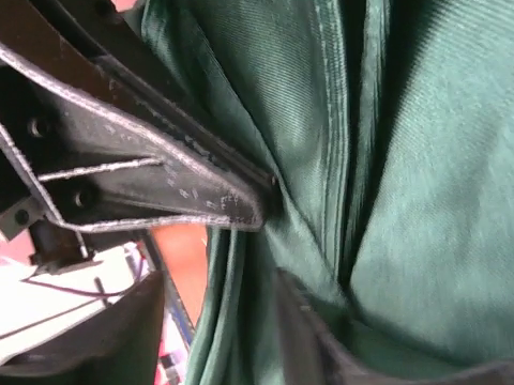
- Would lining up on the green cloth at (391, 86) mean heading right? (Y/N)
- Y
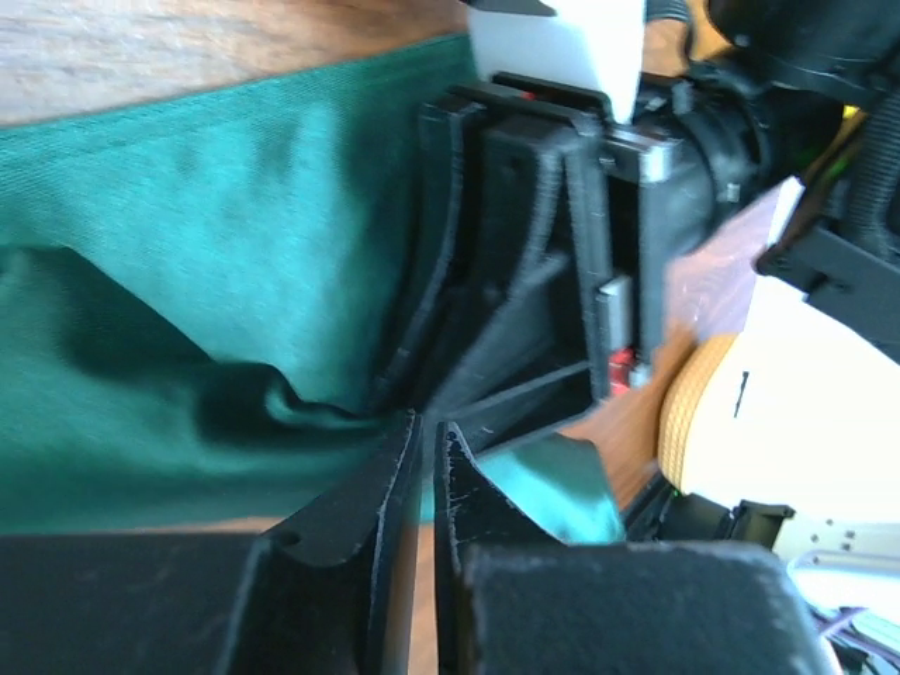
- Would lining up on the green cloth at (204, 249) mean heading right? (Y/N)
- N
